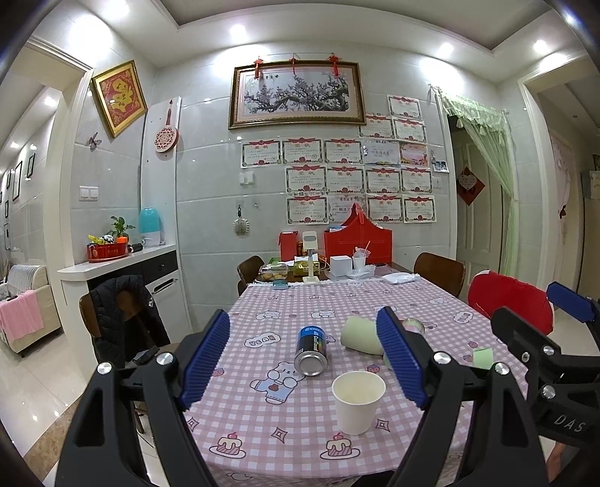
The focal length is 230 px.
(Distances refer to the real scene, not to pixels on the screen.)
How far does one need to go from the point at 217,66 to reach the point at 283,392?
216.7cm

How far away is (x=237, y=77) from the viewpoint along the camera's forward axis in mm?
1386

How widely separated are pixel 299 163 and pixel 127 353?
1.544 meters

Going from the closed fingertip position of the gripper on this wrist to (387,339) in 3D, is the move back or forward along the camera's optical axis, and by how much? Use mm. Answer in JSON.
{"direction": "back", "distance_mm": 31}

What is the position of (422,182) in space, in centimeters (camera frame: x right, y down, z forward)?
(90.0, -51.4, 151.7)

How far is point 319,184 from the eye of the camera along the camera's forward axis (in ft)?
5.018

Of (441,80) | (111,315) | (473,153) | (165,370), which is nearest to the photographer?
(165,370)

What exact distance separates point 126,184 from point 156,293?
2.815 feet

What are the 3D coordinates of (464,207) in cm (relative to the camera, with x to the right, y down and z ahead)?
(183.2, -49.1, 212.0)

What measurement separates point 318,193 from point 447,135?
1216 millimetres

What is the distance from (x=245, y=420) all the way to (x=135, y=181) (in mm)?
1871

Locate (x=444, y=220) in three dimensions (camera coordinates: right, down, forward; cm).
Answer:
(111.9, -24.0, 155.6)

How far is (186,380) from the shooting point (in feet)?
0.211

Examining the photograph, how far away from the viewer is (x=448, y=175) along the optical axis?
150.4 centimetres

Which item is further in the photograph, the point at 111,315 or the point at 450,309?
the point at 111,315

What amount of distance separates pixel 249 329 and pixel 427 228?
4.900 feet

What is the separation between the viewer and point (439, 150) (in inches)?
58.07

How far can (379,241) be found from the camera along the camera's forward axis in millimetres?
1366

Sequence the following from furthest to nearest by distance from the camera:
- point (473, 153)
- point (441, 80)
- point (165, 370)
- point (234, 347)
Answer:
point (473, 153)
point (441, 80)
point (234, 347)
point (165, 370)

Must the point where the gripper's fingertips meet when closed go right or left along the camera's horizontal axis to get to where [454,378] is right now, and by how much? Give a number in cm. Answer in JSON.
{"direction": "right", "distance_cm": 5.4}

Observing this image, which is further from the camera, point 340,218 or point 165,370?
point 340,218

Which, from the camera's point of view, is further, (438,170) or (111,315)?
(438,170)

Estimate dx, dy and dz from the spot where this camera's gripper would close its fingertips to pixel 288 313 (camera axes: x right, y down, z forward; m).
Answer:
(-0.044, 0.173, 0.615)

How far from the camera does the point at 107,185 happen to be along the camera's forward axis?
43.71 inches

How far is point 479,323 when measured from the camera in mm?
517

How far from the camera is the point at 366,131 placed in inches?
57.80

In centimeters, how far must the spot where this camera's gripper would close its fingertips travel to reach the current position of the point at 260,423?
30.1
